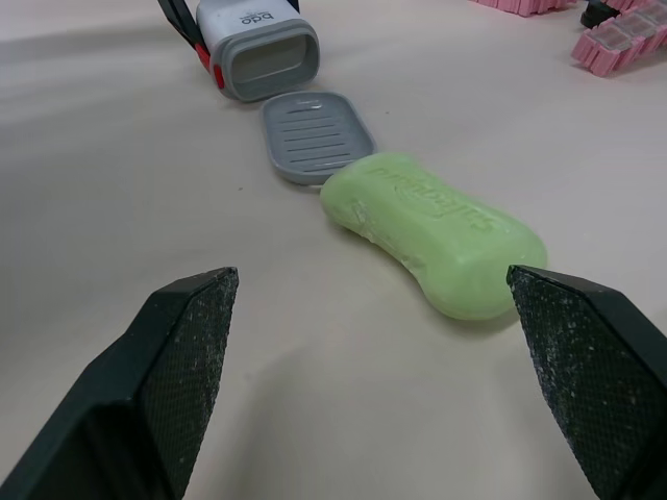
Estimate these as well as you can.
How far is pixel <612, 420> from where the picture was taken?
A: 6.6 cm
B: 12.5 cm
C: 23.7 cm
A
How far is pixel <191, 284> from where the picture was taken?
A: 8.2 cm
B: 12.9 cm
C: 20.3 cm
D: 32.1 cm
A
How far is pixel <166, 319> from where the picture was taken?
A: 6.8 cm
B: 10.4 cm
A
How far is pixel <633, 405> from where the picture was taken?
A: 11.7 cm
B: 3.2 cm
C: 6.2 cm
C
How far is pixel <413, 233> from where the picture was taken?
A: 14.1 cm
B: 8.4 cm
A
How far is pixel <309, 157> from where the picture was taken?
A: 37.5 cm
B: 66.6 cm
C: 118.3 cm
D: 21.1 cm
D
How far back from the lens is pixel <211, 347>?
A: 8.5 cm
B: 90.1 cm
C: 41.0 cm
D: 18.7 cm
A
